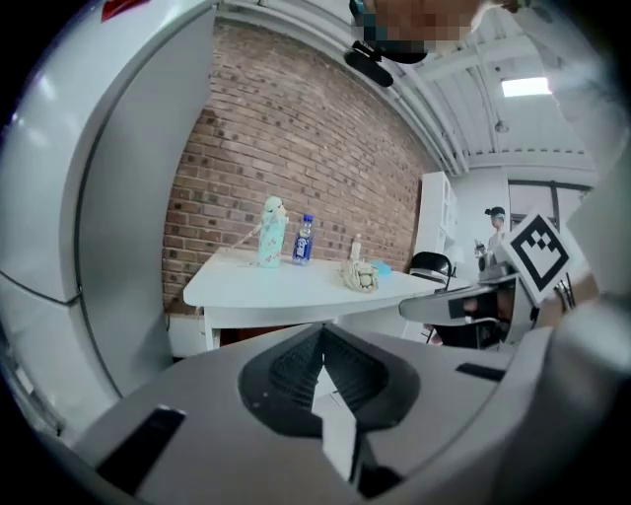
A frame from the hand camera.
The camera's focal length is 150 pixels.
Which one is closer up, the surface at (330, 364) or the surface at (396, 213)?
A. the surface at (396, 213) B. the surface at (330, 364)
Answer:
B
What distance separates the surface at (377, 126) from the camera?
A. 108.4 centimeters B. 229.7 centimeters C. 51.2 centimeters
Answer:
A
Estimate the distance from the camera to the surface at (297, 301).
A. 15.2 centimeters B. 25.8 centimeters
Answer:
B
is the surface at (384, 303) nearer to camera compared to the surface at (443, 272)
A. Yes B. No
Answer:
A
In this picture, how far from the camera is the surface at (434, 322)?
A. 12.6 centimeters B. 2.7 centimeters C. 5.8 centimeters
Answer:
A
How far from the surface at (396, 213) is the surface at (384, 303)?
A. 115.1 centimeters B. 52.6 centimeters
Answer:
A
